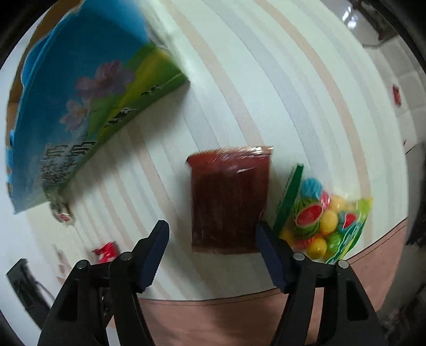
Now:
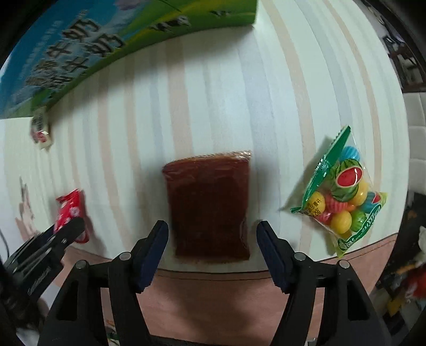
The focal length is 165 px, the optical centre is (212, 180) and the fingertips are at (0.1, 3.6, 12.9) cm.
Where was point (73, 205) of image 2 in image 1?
[109, 255]
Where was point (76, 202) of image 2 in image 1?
[112, 253]
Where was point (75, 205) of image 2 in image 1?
[111, 255]
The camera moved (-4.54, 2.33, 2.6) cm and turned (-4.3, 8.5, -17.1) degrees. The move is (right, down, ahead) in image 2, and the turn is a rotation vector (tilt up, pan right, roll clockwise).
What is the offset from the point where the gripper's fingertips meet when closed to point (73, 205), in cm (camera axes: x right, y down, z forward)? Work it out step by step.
Same point in image 1: (109, 255)
Lens distortion: too large to triangulate
Estimated depth ~ 12.4 cm
Right of the camera ~ -14.5 cm
Down from the camera ~ 2.6 cm
From the fingertips = (right, down, depth) - fingertips = (-14.5, 2.6, 12.4) - (0.1, 3.6, 12.9) = (-14.6, -1.0, -0.5) cm
Would the fingertips close on that exact spot? no
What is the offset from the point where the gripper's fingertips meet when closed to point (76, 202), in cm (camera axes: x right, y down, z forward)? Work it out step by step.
Same point in image 1: (112, 253)
Lens distortion: too large to triangulate
Estimated depth ~ 12.7 cm
Right of the camera ~ -14.2 cm
Down from the camera ~ 2.4 cm
From the fingertips = (right, down, depth) - fingertips = (-14.2, 2.4, 12.7) - (0.1, 3.6, 12.9) = (-14.3, -1.2, -0.2) cm
Would the fingertips close on that exact spot? no
